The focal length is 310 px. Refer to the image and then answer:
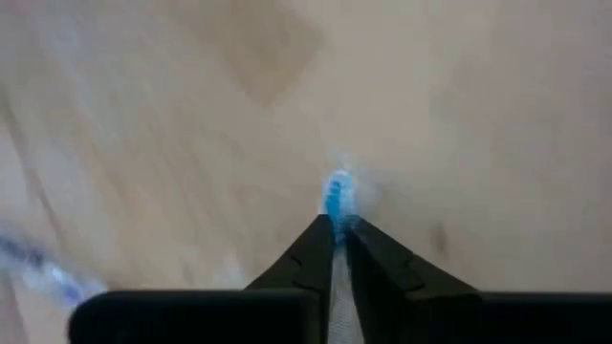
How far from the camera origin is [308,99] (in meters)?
0.148

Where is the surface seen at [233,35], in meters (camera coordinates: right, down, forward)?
(-0.043, -0.079, 0.178)

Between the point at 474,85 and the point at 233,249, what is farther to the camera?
the point at 233,249

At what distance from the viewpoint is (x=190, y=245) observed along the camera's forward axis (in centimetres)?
15.3

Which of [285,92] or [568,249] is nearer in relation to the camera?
[568,249]

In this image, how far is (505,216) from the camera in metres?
0.105

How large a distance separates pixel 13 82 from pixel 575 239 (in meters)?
0.393

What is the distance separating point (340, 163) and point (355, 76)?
0.041 meters

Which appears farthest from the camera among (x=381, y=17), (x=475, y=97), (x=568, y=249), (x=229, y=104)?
(x=229, y=104)

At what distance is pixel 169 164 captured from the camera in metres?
0.172

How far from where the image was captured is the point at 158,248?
0.160m

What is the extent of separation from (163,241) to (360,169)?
10.9 centimetres

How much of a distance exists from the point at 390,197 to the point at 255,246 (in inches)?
2.49

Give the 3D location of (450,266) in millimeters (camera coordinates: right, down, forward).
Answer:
(50, 33, 108)

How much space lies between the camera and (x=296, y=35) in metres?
0.160

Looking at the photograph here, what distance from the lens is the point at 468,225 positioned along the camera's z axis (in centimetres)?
10.9

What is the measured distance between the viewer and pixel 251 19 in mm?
176
